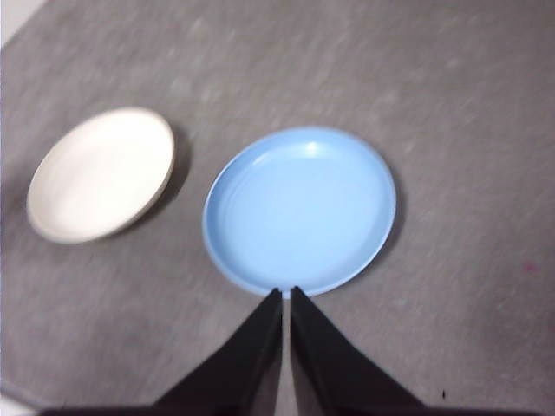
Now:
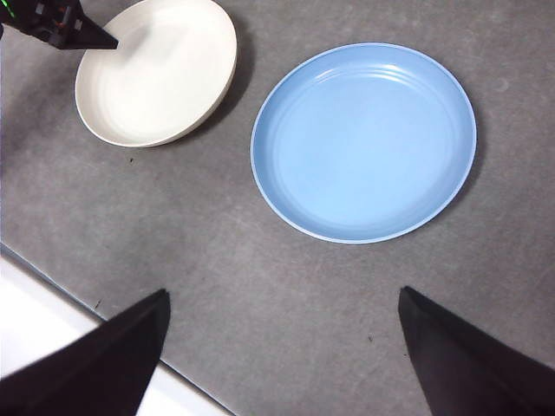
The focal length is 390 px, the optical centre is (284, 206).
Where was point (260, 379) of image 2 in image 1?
out of view
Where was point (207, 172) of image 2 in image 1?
[166, 256]
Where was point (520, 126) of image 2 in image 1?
[428, 177]
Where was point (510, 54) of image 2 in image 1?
[408, 123]
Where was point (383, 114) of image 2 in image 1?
[317, 183]
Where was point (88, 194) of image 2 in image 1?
[49, 298]
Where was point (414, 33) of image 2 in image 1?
[330, 118]
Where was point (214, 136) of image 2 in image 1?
[170, 224]
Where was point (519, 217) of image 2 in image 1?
[444, 249]
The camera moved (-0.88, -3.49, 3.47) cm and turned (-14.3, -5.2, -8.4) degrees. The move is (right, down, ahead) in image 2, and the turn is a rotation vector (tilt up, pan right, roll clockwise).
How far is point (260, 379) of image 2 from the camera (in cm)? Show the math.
Same point in image 1: out of view, so can't triangulate
Depth by eye ≈ 33.1 cm
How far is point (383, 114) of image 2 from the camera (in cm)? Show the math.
Same point in image 1: (317, 183)
Lens distortion: small
With the camera's turn undone = (317, 183) rotated by (14.3, 5.2, 8.4) degrees = (366, 89)
Parallax in y = 89 − 114 = -25 px
Pixels from centre = 89 − 206 = -117 px
Depth = (focal length × move down − pixels from centre × move ahead) / parallax = (390 × (-3.49) − (-117) × 3.47) / (-25) = (-1361.1 − (-405.99)) / (-25) = -955.11 / (-25) = 38.2 cm
